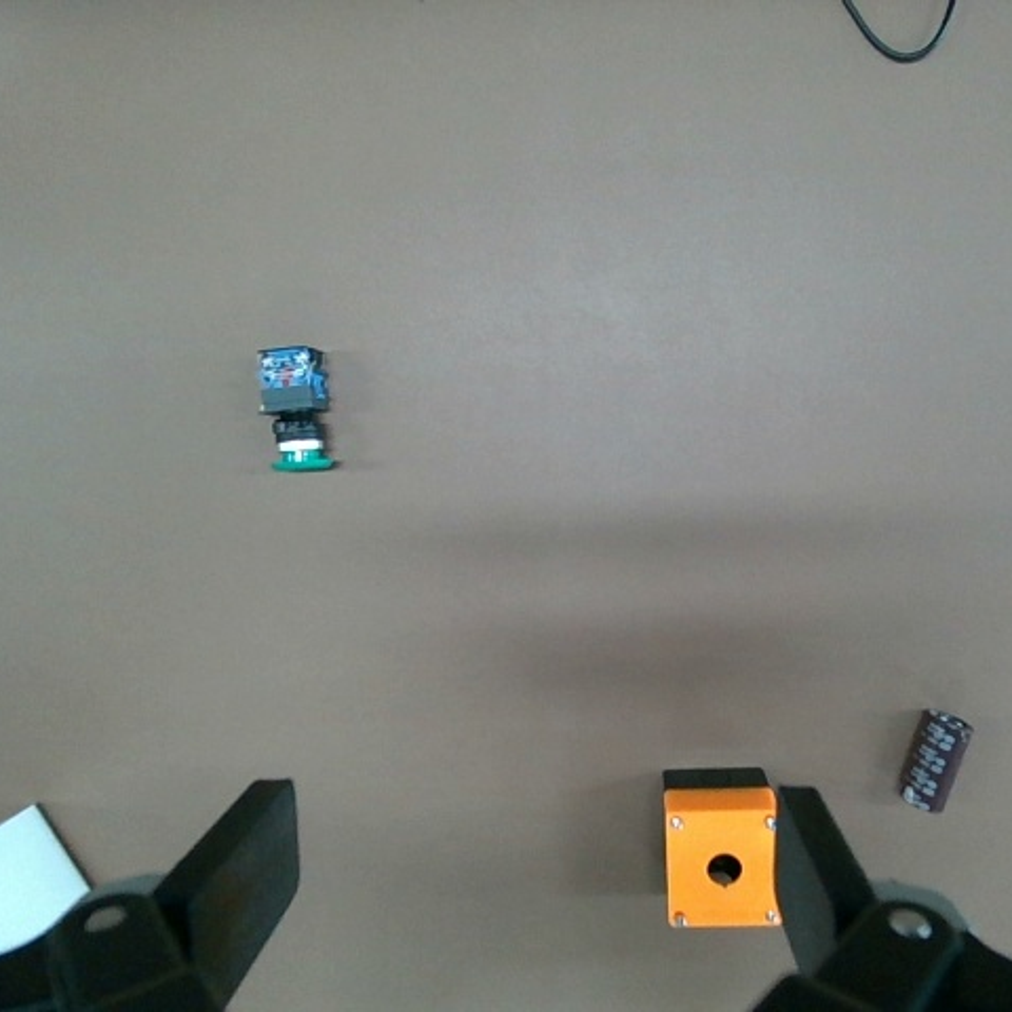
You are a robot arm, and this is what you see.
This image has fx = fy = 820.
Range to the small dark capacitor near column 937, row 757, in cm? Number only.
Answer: 54
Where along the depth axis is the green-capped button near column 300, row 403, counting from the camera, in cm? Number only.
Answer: 52
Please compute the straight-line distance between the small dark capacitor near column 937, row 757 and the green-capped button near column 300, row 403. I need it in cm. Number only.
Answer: 47
